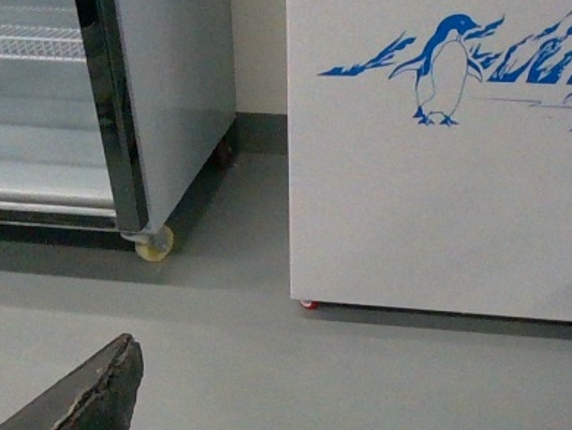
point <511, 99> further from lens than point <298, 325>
no
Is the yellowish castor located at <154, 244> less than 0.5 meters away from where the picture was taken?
no
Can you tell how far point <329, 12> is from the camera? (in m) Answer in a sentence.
It's 0.65 meters away.
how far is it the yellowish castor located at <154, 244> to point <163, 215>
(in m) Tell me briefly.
Straight line: 0.10 meters.
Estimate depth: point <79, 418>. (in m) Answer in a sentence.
It's roughly 0.08 meters from the lens.
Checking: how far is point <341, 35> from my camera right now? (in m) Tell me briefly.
0.66 meters or so.
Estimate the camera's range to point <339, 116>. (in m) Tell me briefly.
Approximately 0.70 meters.
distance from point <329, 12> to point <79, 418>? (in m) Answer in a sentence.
They're about 0.62 meters apart.
